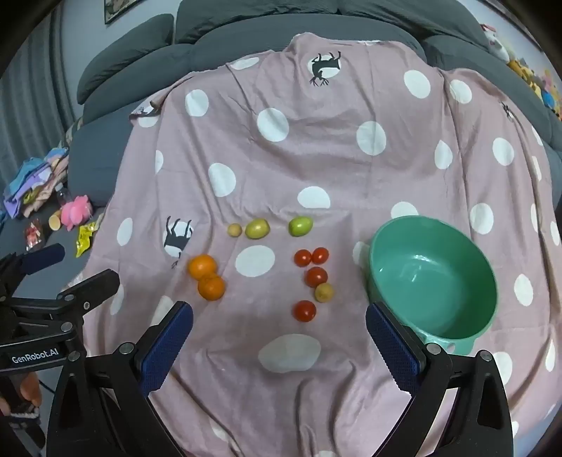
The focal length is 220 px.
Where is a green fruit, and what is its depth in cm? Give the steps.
Pixel: (301, 224)
Edges: (288, 226), (312, 226)
Apparent size = 312 - 288 = 24 px
Physical size ≈ 4.3 cm
Depth = focal length * physical size / apparent size = 220 * 4.3 / 24 = 39.4 cm
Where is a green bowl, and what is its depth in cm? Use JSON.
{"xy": [434, 278], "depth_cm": 28.8}
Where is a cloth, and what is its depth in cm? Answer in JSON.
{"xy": [358, 140], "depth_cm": 38.0}
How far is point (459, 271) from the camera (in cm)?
27.0
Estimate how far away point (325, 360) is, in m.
0.20
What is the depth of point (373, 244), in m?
0.25
